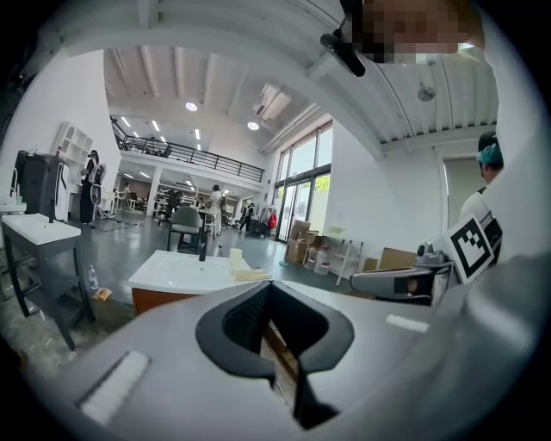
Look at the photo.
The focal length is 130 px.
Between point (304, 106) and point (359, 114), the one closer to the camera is point (359, 114).
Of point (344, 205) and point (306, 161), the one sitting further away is point (306, 161).
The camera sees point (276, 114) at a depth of 15.3 feet.
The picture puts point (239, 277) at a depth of 2.1 feet.
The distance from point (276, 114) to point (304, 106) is 3.9 feet.
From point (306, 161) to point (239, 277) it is 16.3 feet.
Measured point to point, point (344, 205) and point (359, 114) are 6.0 feet apart.
